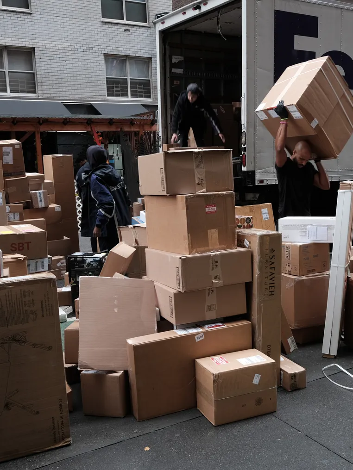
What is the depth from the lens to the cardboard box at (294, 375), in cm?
350.0
